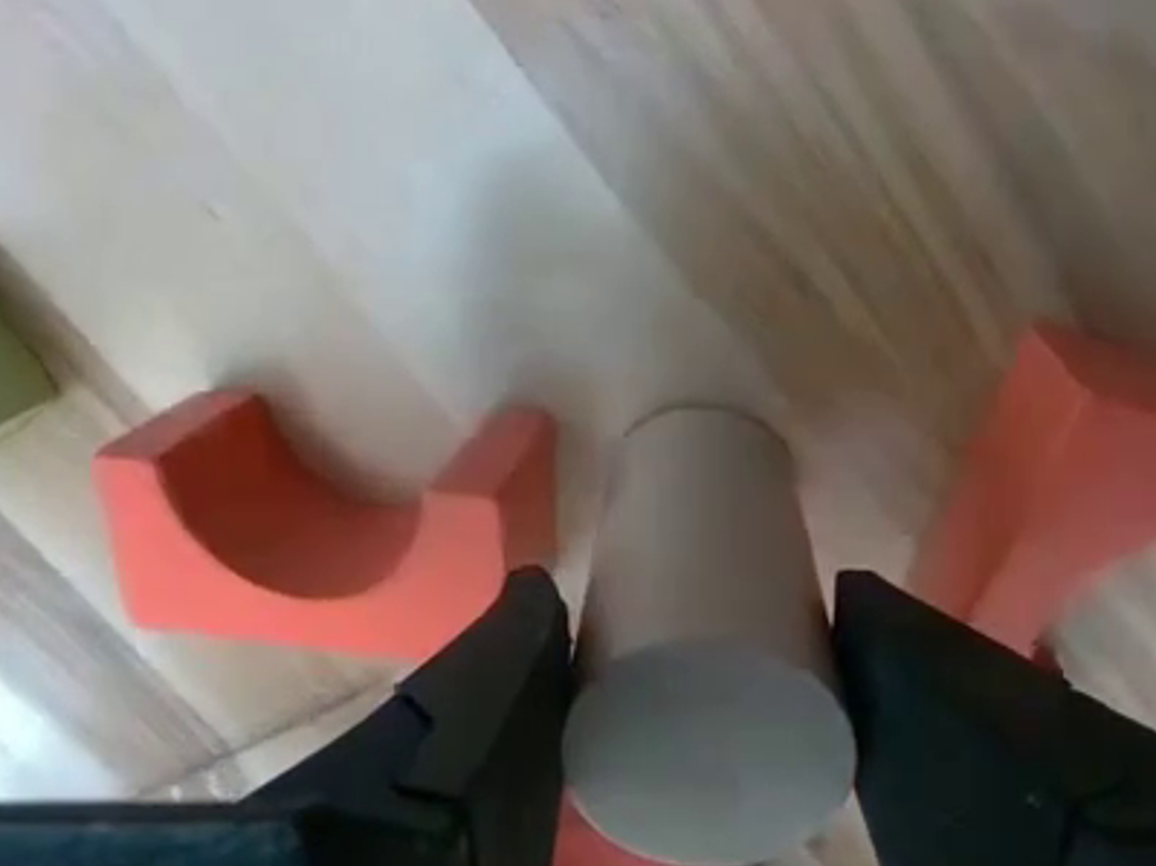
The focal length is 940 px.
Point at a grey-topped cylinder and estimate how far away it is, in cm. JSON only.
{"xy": [705, 742], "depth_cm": 9.3}
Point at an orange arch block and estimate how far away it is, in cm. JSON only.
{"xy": [262, 560], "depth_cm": 14.0}
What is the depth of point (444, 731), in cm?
6.7
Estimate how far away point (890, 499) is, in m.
0.145
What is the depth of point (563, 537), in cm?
15.7
